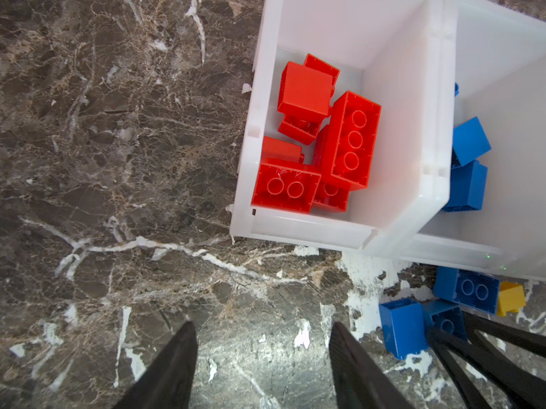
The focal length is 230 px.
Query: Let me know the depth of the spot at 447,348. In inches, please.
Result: It's about 7.4 in away.
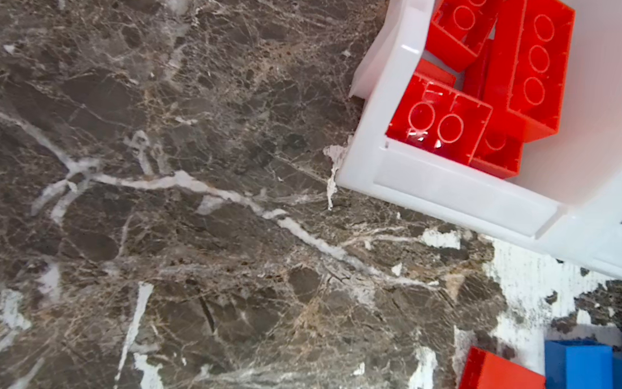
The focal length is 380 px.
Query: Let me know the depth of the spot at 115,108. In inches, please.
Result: It's about 7.5 in away.
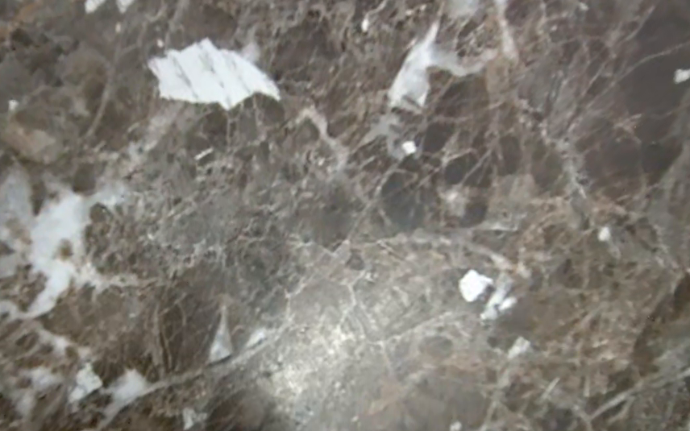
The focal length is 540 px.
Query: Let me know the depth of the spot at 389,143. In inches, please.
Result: It's about 5.4 in away.
